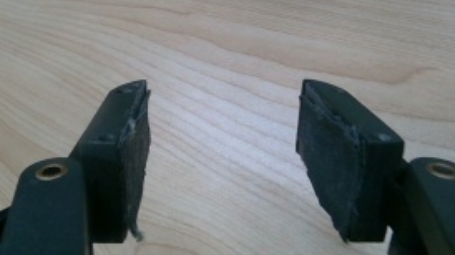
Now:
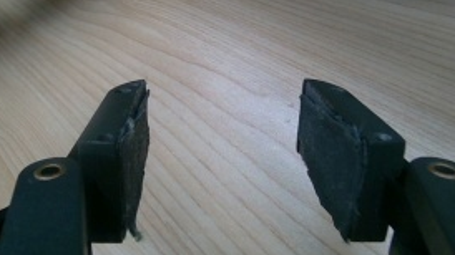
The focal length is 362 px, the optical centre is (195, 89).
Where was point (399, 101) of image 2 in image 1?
out of view
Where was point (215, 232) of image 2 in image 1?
[162, 101]
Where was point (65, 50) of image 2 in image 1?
[32, 22]
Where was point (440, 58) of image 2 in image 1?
out of view
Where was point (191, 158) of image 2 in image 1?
[141, 63]
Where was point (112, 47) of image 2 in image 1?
[71, 11]
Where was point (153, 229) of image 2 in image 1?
hidden
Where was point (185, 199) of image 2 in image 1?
hidden
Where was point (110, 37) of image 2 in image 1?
[69, 5]
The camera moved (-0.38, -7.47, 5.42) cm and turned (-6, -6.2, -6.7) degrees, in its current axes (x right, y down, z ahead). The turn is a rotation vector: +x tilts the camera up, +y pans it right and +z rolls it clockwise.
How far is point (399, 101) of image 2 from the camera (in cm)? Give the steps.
Match in image 1: out of view, so can't triangulate
Depth ≈ 14.5 cm
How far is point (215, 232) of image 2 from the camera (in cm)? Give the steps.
Match in image 1: (162, 101)
Lens distortion: small
With the camera's turn undone = (162, 101) rotated by (6, 6.2, 6.7) degrees = (202, 61)
Shift in y = 61 - 232 = -171 px
Pixels from centre = 61 - 89 = -28 px
Depth = (focal length × move down - pixels from centre × move ahead) / shift = (362 × (-7.47) - (-28) × 5.42) / (-171) = (-2704.14 - (-151.76)) / (-171) = -2552.38 / (-171) = 14.9 cm
